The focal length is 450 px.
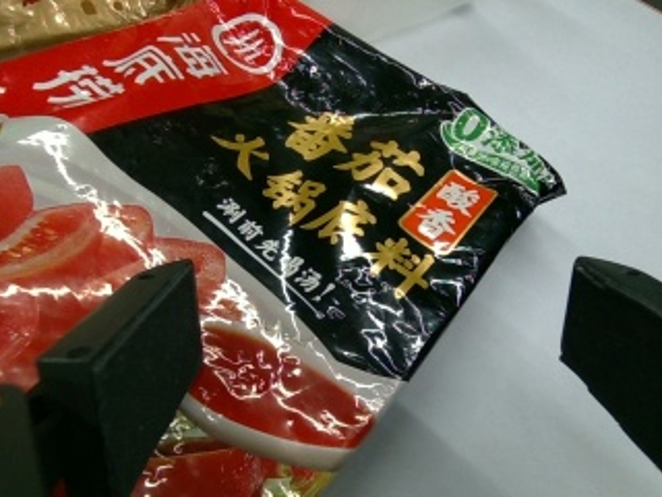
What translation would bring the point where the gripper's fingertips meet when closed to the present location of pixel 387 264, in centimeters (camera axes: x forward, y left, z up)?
(0.8, -0.3, 0.2)

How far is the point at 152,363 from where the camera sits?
68mm

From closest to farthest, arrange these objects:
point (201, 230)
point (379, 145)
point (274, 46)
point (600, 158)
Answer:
point (201, 230) < point (379, 145) < point (274, 46) < point (600, 158)

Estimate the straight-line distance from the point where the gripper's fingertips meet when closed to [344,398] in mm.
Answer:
31

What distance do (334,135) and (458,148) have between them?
41 millimetres

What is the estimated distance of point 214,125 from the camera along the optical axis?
13.5 centimetres

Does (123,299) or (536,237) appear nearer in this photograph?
(123,299)

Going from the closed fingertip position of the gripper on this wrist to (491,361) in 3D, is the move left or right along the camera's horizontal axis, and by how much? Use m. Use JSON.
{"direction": "right", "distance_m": 0.039}

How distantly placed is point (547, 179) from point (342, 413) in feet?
0.334

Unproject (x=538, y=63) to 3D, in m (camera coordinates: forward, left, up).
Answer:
(0.252, -0.119, 0.106)

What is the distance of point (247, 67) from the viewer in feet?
0.523

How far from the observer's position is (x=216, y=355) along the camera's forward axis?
0.323 feet

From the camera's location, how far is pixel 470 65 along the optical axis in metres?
0.235

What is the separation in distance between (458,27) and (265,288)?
21.7 cm

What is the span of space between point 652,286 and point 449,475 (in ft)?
0.242

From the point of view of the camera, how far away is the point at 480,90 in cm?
22.5

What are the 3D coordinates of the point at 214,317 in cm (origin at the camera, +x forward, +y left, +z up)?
(10.3, 2.7, -1.6)

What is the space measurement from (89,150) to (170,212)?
0.024 m

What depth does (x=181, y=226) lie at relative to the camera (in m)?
0.112

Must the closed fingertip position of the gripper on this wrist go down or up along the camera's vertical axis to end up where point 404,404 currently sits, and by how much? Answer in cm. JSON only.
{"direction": "down", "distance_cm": 3.8}

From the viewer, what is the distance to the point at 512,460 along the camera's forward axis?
0.412 ft

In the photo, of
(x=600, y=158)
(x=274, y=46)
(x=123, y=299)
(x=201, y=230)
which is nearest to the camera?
(x=123, y=299)

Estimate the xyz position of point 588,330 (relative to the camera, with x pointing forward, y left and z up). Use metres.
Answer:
(0.085, -0.050, -0.016)

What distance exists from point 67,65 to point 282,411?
0.111 meters

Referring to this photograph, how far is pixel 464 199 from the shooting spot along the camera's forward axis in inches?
5.33

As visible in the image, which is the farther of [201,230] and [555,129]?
[555,129]

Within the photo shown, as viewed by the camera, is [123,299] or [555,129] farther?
[555,129]
